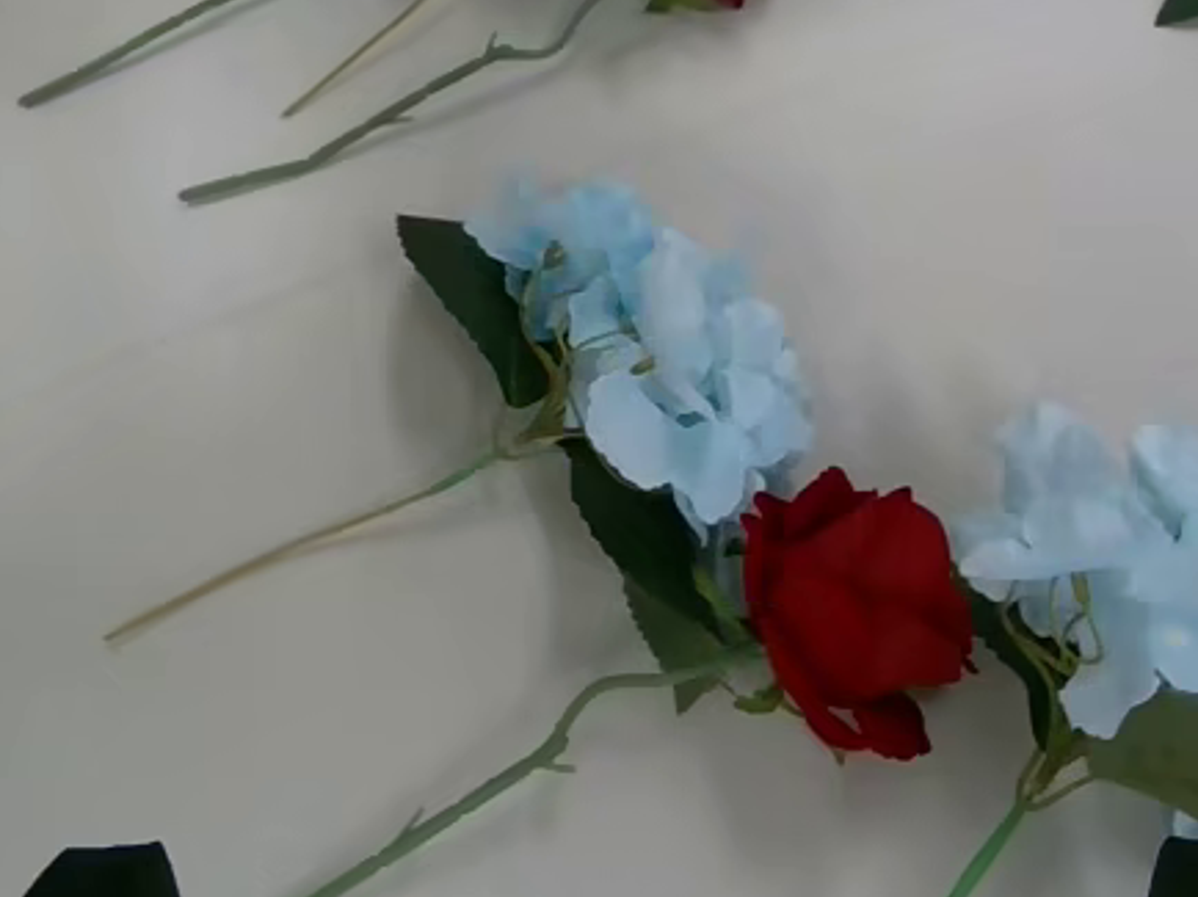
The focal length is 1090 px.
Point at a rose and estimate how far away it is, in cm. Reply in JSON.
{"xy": [851, 605], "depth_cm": 32.3}
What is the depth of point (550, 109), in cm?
50.4
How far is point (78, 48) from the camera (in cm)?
56.8
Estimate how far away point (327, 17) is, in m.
0.55
